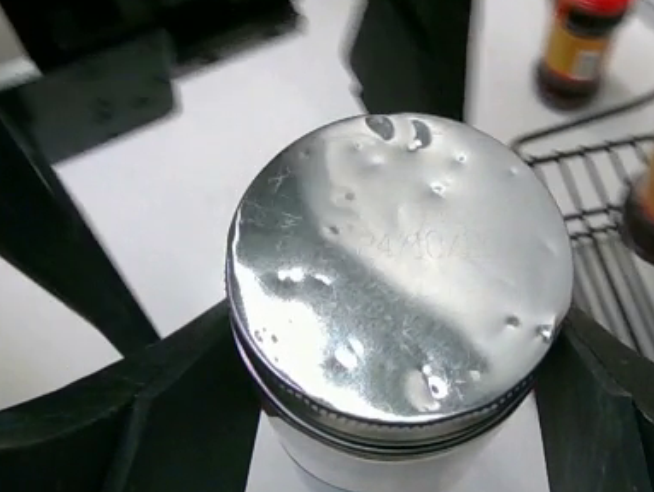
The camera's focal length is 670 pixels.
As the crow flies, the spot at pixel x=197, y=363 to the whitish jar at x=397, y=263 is 34 mm.
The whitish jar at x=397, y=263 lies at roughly 106 mm from the camera.
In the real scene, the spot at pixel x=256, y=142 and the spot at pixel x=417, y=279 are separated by 522 mm, point to point.
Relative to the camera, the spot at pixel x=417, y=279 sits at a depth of 105 mm.
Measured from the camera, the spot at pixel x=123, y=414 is 85 mm away.
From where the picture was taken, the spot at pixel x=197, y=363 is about 106 mm away.
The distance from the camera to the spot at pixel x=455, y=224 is 108 mm.
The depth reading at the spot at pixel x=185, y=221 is 584 mm.
